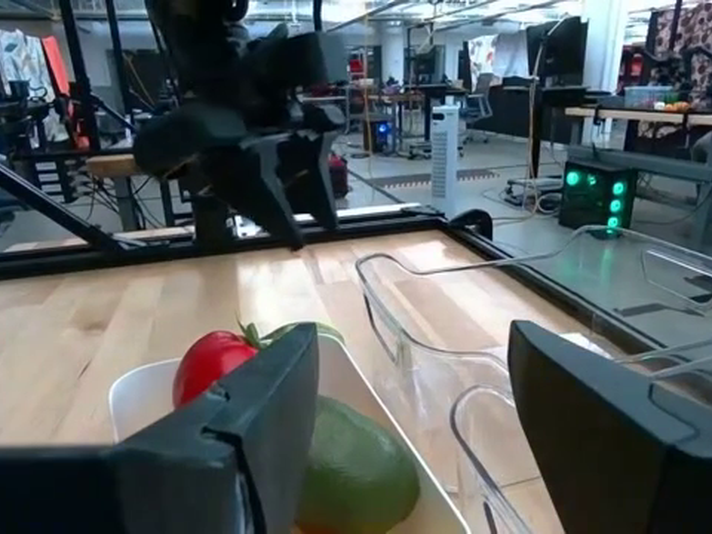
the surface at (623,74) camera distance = 339cm
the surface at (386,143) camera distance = 450cm
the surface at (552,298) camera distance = 54cm
